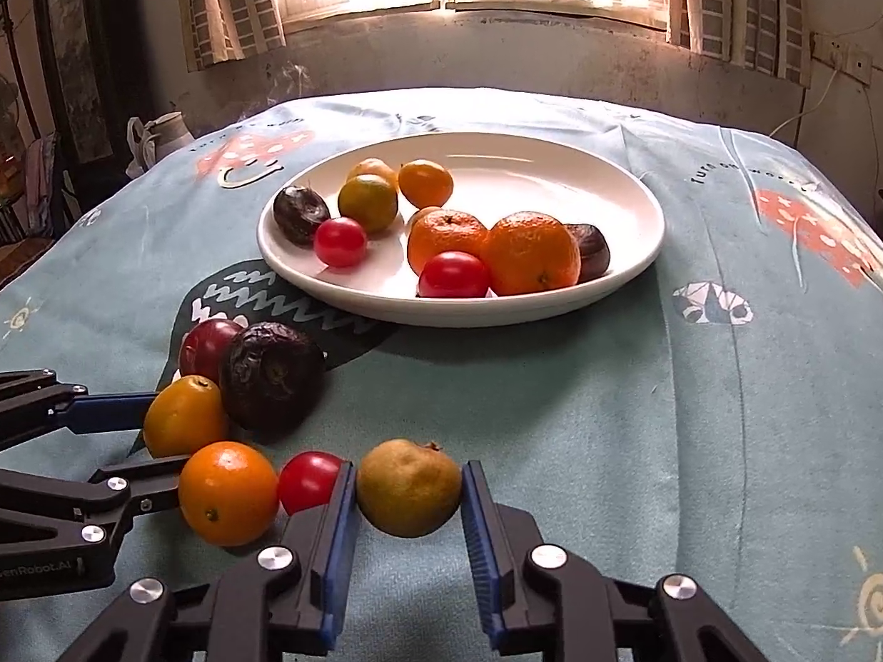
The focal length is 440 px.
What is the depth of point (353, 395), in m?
0.190
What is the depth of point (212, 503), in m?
0.125
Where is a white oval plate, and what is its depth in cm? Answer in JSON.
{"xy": [500, 173], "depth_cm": 32.3}
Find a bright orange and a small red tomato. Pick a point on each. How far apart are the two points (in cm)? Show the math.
Bright orange: at (440, 231), depth ≈ 20.5 cm
Small red tomato: at (448, 273), depth ≈ 18.3 cm
Offset across the image ≈ 2.5 cm
Depth offset = 20.5 - 18.3 = 2.2 cm
Straight-line distance = sqrt(offset across the image^2 + depth offset^2) = sqrt(2.5^2 + 2.2^2) = 3.3 cm
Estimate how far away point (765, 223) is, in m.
0.241
